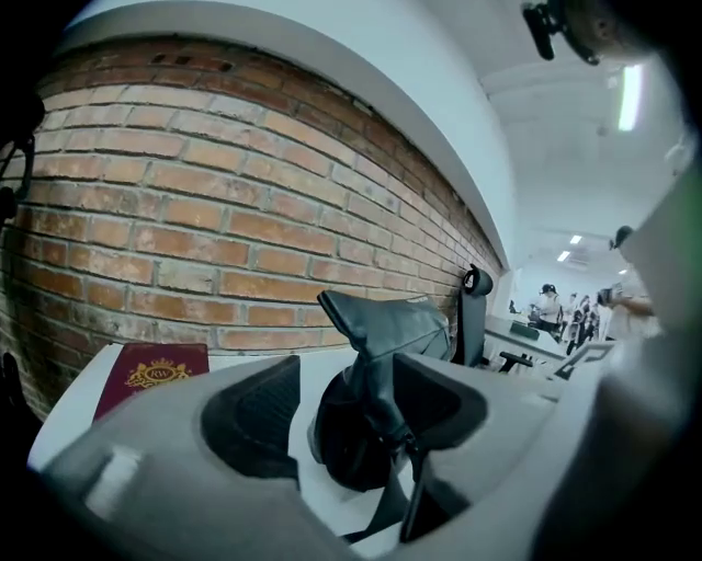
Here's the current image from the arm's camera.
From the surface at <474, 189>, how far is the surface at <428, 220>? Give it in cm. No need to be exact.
27

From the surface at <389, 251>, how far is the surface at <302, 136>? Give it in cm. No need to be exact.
38

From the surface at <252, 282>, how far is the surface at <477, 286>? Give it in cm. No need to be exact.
95

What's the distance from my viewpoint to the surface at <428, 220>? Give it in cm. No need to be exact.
59

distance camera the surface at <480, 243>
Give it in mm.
1042

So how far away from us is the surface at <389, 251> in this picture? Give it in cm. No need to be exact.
49

